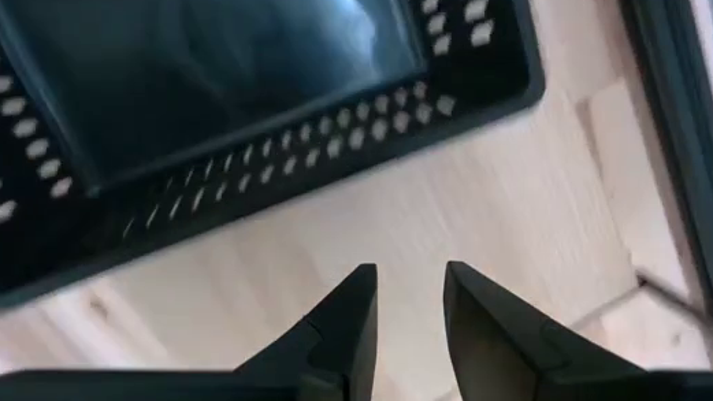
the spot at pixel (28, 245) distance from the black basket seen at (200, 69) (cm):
10.3
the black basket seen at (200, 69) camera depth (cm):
20.0
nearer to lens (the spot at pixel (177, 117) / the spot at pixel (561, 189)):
spot at pixel (177, 117)
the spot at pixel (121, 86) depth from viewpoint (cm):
19.8
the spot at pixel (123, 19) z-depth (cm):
19.1
